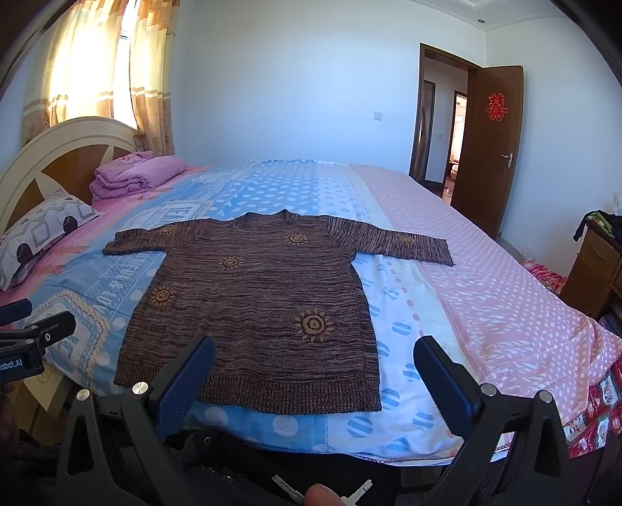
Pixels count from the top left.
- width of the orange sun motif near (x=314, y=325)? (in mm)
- Approximately 51 mm
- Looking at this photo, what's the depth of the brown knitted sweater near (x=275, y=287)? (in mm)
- Approximately 405 mm
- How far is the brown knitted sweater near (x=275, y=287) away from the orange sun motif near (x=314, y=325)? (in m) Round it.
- Approximately 0.11 m
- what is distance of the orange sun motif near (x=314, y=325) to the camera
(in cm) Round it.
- Approximately 34 cm
